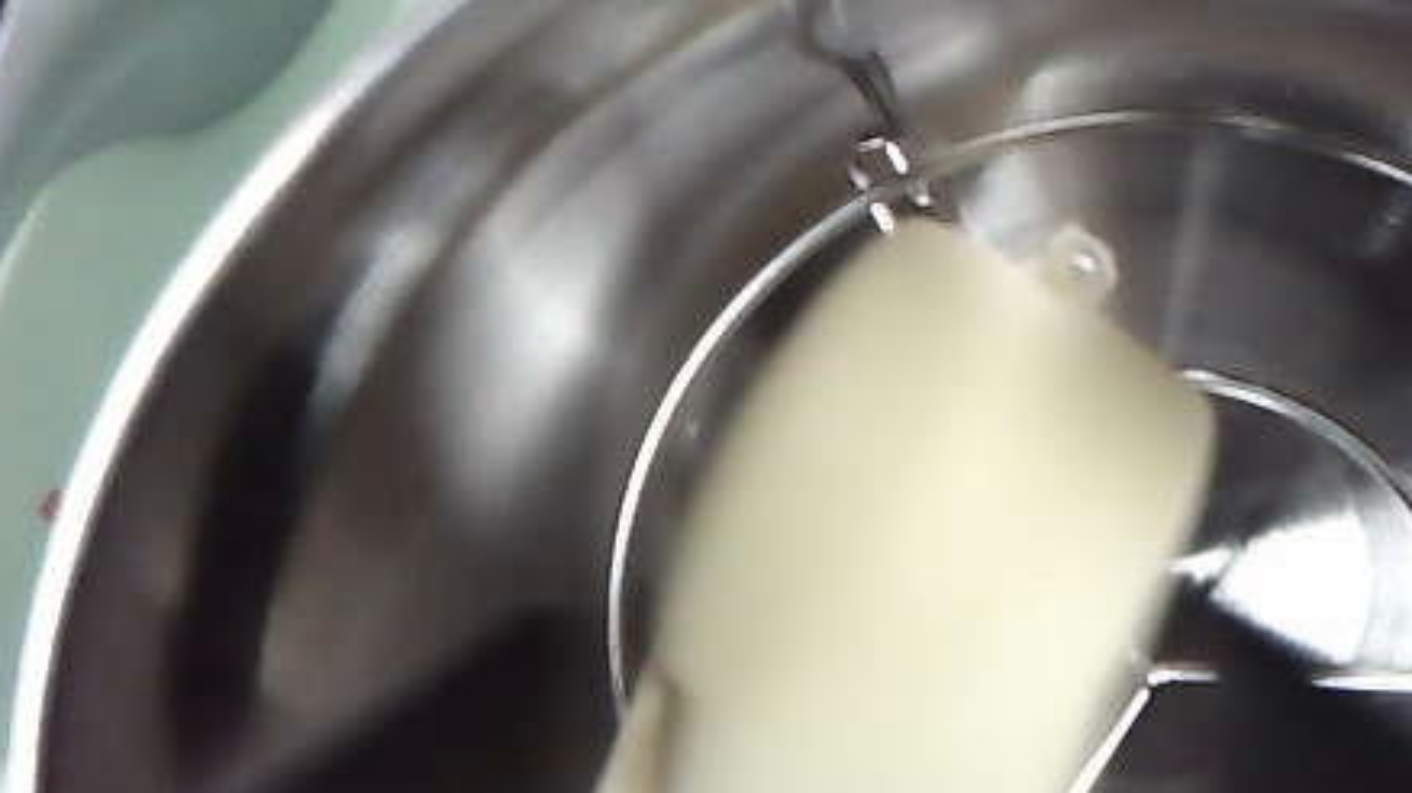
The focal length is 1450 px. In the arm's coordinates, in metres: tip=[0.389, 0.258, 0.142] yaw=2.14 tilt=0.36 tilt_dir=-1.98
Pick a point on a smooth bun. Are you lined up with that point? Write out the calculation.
Smooth bun: pixel (897, 636)
Where the gripper would land: (885, 654)
Offset right in the picture ≈ 0.004 m
Offset up in the picture ≈ 0.007 m
Picture right, in the arm's axes = (cos(yaw), sin(yaw)) = (cos(2.14), sin(2.14)) = (-0.539, 0.842)
Picture up, in the arm's axes = (-sin(yaw), cos(yaw)) = (-0.842, -0.539)
Move = offset right × picture right + offset up × picture up = 0.004 × (-0.539, 0.842) + 0.007 × (-0.842, -0.539) = (-0.008, 0.000) m
Target = tip + move = (0.389, 0.258) + (-0.008, 0.000) = (0.381, 0.258) m
Distance to move = √((-0.008)² + 0.000²) = 0.008 m
Lined up (within 0.02 m)? 0.008 < 0.02, so yes
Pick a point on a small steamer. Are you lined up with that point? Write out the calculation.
Small steamer: pixel (1223, 124)
Where the gripper would land: (885, 654)
Offset right in the picture ≈ 0.027 m
Offset up in the picture ≈ 0.046 m
Picture right, in the arm's axes = (cos(yaw), sin(yaw)) = (cos(2.14), sin(2.14)) = (-0.539, 0.842)
Picture up, in the arm's axes = (-sin(yaw), cos(yaw)) = (-0.842, -0.539)
Move = offset right × picture right + offset up × picture up = 0.027 × (-0.539, 0.842) + 0.046 × (-0.842, -0.539) = (-0.053, -0.002) m
Target = tip + move = (0.389, 0.258) + (-0.053, -0.002) = (0.336, 0.256) m
Distance to move = √((-0.053)² + (-0.002)²) = 0.053 m
Lined up (within 0.02 m)? 0.053 ≥ 0.02, so no
